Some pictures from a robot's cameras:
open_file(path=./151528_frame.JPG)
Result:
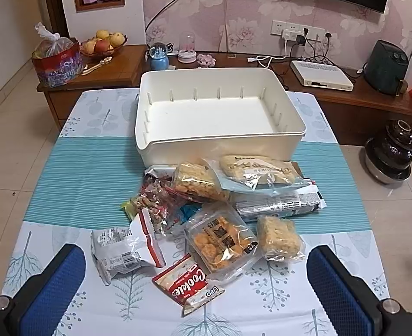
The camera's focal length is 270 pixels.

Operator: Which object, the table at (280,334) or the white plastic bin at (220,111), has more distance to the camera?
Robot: The white plastic bin.
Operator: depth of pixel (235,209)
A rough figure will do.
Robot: Approximately 42 cm.
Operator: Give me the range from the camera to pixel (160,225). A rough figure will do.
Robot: Approximately 40 cm.
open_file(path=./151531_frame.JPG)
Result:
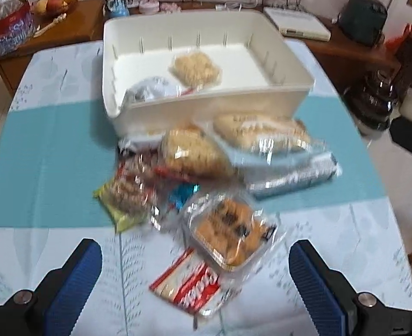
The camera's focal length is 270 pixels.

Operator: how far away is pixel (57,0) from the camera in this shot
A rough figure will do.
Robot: Approximately 88 cm.
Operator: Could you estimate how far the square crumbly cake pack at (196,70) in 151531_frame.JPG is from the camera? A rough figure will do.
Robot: Approximately 47 cm.
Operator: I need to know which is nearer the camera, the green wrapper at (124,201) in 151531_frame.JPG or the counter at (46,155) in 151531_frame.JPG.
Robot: The green wrapper.
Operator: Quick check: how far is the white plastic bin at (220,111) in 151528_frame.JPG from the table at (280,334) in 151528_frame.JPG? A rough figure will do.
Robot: Approximately 49 cm.
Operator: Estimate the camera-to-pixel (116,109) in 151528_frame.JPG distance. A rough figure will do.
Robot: Approximately 64 cm.
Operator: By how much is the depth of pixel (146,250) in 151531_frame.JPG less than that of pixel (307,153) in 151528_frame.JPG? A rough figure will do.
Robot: 23 cm.
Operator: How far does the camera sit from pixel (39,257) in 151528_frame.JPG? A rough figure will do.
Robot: Approximately 38 cm.
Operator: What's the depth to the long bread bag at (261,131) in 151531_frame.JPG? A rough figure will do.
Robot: Approximately 33 cm.
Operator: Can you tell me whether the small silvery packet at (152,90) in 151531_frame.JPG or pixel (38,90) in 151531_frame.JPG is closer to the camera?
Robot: The small silvery packet at (152,90) in 151531_frame.JPG.
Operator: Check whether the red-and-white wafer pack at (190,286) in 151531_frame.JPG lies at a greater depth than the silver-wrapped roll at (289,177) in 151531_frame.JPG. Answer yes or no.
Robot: No.
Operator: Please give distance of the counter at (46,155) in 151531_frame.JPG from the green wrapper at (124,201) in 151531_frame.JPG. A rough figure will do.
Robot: Approximately 18 cm.
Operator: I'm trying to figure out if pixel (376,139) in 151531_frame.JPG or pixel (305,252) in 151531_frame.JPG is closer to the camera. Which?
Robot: Pixel (305,252) in 151531_frame.JPG.
